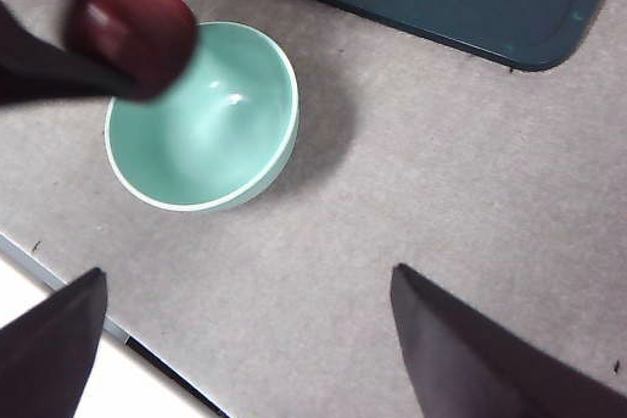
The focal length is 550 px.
What about the teal bowl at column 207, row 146, within 0.4 m of the jaw tips?
Answer: yes
